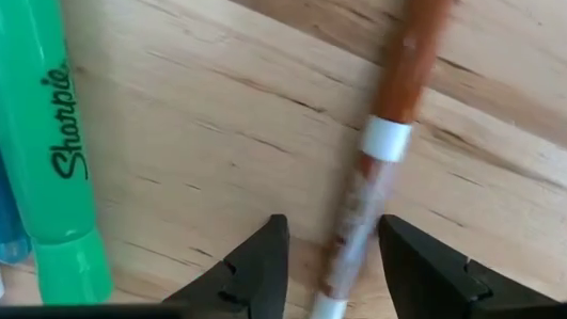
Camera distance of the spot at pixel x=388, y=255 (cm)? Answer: 9.1
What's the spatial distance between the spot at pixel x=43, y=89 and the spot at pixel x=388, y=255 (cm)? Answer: 8.8
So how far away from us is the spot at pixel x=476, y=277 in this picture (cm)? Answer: 6.3
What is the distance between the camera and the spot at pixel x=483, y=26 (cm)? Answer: 6.9
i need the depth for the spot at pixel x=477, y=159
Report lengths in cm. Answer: 8.0
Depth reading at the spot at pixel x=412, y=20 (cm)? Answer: 7.2
